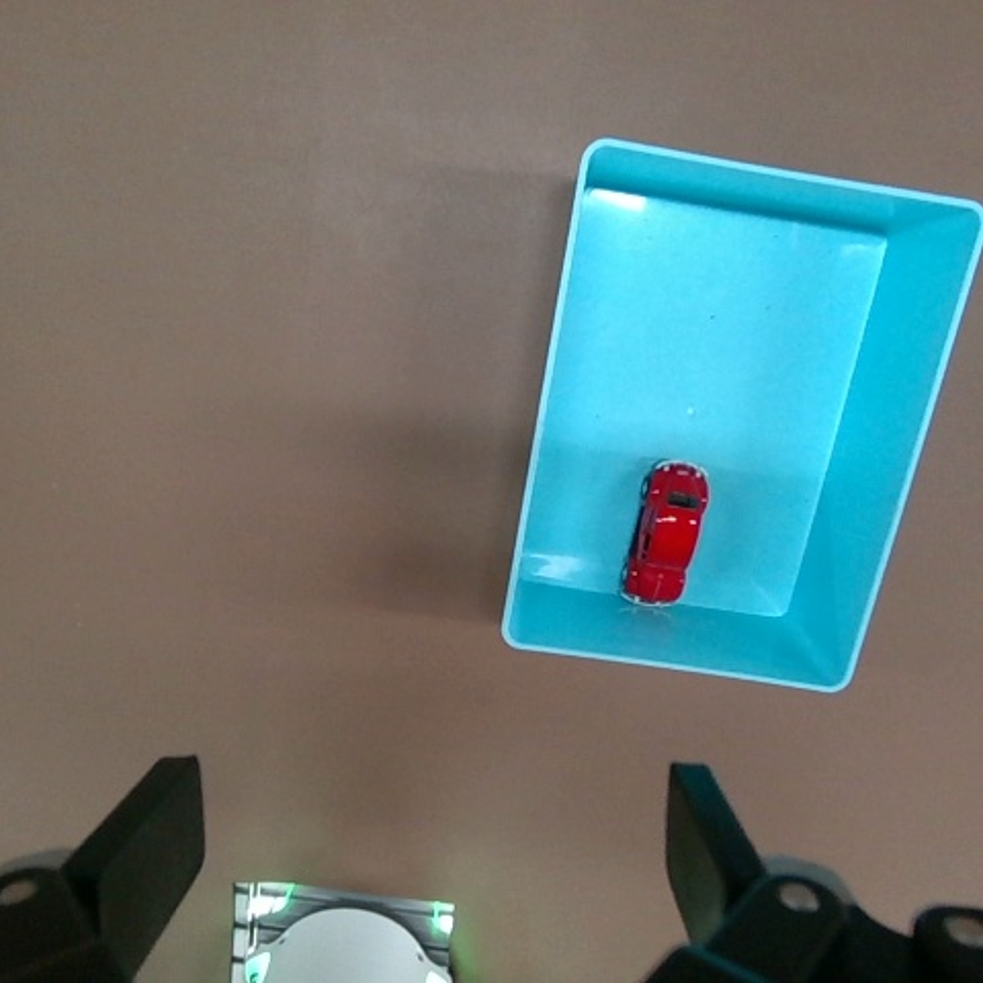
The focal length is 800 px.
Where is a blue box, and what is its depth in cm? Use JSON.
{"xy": [900, 431], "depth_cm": 51.2}
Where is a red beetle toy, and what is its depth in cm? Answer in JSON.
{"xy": [666, 533], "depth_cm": 57.2}
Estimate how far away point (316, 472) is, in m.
0.602
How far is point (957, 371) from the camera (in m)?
0.582
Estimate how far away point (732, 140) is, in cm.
54.2
